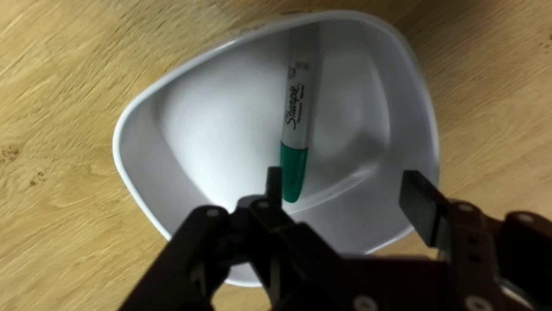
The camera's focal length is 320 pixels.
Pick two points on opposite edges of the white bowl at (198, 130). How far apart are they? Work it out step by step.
Physical size ≈ 17.2 cm
Opposite edges: (120, 117), (437, 138)
Size in pixels = √((437 − 120)² + (138 − 117)²) = 318 px
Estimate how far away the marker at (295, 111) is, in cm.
23.7
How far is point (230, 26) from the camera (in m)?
0.200
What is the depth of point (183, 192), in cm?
25.2
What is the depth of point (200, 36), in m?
0.202
